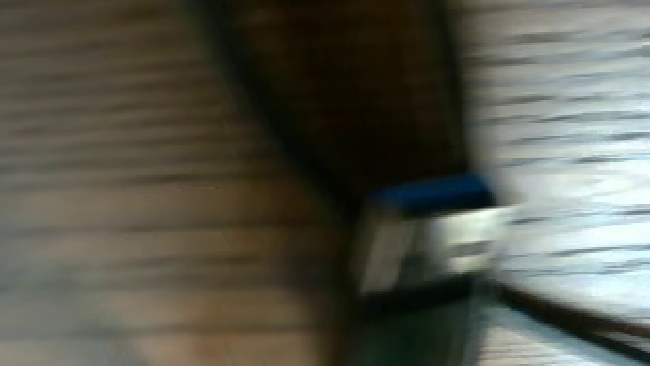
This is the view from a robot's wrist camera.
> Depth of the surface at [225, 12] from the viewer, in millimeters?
62
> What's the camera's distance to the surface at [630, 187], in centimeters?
7.3
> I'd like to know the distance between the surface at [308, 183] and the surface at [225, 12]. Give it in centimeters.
2.2
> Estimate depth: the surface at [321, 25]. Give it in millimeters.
63
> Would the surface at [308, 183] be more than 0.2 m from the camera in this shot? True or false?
False
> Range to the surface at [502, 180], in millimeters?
73
